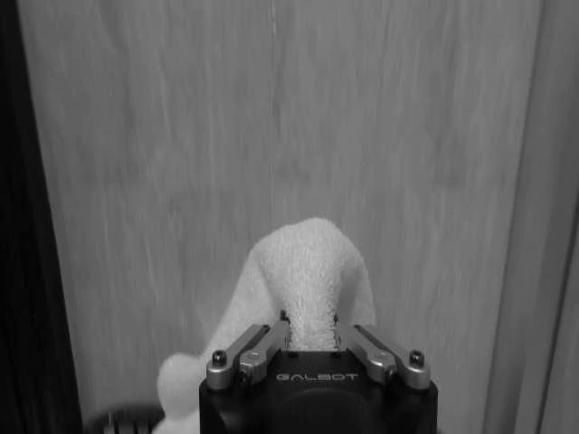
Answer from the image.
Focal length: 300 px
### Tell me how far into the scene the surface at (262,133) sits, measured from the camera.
0.299 m

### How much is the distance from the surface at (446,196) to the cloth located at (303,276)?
0.201 m

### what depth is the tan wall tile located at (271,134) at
0.299 m

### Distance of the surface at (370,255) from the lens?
0.321 m

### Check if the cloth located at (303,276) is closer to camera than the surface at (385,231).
Yes

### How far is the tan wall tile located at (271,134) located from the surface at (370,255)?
0.144 m

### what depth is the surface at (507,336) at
0.320 m

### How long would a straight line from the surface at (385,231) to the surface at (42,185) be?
0.364 m

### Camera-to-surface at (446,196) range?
0.309 m

